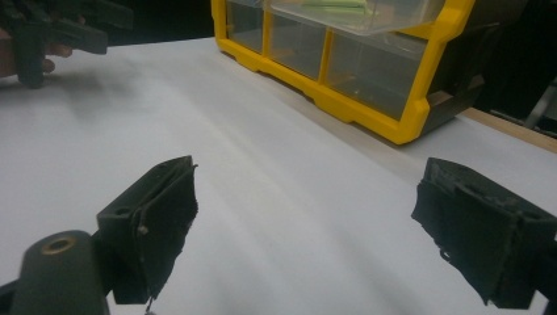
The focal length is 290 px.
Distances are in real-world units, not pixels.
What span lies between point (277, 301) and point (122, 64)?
0.433 metres

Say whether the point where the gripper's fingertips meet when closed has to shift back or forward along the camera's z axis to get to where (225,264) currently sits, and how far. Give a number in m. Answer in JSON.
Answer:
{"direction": "forward", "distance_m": 0.065}

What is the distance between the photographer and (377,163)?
277 millimetres

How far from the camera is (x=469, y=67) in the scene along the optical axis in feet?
0.947

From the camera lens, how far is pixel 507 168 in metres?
0.285

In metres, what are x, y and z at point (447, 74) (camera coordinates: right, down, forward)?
(0.164, -0.080, 0.274)

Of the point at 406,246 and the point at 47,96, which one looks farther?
the point at 47,96

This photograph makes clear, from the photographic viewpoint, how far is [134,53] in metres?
0.490

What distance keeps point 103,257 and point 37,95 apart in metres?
0.390

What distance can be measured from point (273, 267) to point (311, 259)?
0.026 meters

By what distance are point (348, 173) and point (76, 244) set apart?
228mm

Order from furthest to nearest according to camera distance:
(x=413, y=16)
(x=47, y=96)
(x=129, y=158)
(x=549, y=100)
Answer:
(x=549, y=100) > (x=47, y=96) > (x=129, y=158) > (x=413, y=16)

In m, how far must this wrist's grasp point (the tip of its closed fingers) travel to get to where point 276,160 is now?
0.157

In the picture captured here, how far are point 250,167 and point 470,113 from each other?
32.8 cm

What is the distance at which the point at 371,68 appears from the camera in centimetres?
30.1

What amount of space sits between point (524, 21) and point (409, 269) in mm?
1493

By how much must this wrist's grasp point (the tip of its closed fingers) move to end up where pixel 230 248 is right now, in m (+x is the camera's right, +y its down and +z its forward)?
(-0.040, 0.054, 0.075)

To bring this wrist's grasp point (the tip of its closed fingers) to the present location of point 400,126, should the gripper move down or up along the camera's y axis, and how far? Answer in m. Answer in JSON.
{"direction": "up", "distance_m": 0.037}

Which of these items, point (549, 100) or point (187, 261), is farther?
point (549, 100)

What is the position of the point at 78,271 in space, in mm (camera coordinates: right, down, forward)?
(-37, 21, 53)

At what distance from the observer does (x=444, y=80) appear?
0.278 meters

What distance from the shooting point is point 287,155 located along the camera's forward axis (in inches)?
10.91

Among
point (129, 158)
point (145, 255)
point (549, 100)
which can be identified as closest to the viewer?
point (145, 255)

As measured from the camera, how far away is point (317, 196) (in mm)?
233

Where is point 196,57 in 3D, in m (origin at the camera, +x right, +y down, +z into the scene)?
(-0.142, -0.174, 0.496)

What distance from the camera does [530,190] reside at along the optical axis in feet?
0.848
